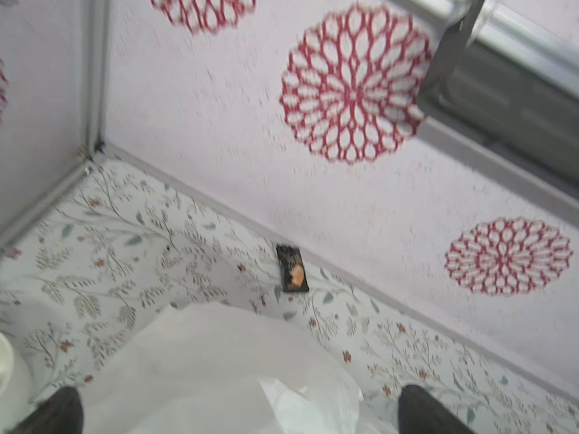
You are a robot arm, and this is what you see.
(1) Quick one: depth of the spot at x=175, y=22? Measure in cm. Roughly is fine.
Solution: Roughly 47 cm from the viewpoint.
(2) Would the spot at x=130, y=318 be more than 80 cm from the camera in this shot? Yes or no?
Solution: No.
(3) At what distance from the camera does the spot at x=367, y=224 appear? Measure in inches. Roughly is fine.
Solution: About 24 in from the camera.
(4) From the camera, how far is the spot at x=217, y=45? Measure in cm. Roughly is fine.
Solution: The spot at x=217, y=45 sits about 48 cm away.
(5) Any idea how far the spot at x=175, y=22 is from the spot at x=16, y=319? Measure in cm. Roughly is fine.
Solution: 43 cm
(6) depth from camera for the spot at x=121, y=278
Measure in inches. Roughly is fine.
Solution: Roughly 18 in.
